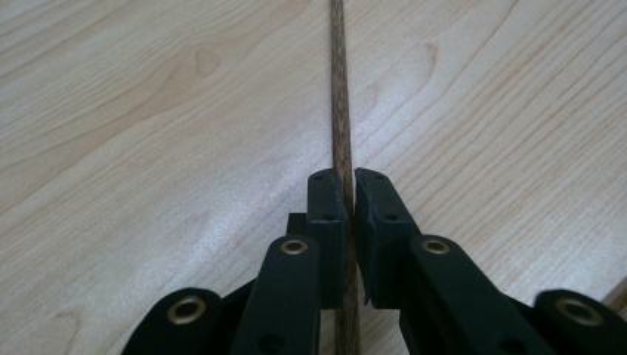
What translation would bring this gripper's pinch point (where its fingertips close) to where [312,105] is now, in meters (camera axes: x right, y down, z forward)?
(-0.011, -0.035, 0.016)

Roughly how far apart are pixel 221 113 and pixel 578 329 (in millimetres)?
122

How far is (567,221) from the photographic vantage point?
10.9 cm

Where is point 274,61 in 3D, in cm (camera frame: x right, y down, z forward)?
(-1.6, -5.0, 13.7)

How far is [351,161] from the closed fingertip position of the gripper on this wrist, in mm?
13

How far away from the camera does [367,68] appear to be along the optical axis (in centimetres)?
13.4

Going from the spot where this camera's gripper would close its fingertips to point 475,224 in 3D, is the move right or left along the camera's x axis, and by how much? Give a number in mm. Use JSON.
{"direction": "right", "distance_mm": 45}

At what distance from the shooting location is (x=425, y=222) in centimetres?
11.1

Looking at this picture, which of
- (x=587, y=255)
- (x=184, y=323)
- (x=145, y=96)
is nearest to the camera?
(x=184, y=323)

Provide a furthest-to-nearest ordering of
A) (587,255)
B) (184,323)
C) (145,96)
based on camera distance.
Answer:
(145,96), (587,255), (184,323)

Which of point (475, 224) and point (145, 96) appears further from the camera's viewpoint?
point (145, 96)

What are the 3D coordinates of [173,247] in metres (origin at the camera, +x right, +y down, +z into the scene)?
(-0.048, 0.025, 0.111)

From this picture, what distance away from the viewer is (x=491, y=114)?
0.408 feet

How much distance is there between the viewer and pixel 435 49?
13.6 centimetres

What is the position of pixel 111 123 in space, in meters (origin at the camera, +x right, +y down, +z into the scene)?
(-0.082, -0.022, 0.129)

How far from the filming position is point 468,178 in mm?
116

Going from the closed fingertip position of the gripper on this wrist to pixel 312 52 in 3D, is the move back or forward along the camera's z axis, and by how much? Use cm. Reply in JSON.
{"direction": "forward", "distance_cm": 2.6}

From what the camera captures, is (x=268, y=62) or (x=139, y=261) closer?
(x=139, y=261)

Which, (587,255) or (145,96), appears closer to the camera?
(587,255)

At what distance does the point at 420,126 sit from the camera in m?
0.124

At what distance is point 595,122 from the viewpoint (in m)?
0.122

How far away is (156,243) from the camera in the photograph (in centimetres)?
11.1

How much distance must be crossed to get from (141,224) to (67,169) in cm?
4.0

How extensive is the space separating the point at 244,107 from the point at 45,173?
81mm

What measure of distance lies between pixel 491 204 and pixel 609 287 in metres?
0.042

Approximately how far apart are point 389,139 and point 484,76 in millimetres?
50

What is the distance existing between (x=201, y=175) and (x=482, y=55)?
0.125 metres
